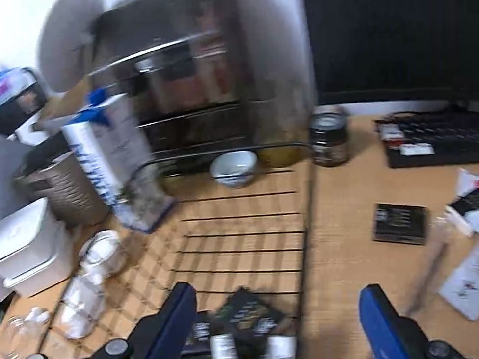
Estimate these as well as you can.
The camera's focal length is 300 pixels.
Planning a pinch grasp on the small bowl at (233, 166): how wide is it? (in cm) I'd say 7.5 cm.
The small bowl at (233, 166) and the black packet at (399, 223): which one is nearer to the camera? The black packet, it seems.
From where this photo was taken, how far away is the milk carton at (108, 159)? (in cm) Roughly 33.5 cm from the viewpoint.
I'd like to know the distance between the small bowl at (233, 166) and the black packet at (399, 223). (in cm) They're about 25.4 cm apart.
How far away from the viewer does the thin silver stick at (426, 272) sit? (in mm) I'd say 292 mm.
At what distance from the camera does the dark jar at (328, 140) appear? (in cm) Looks like 42.3 cm.
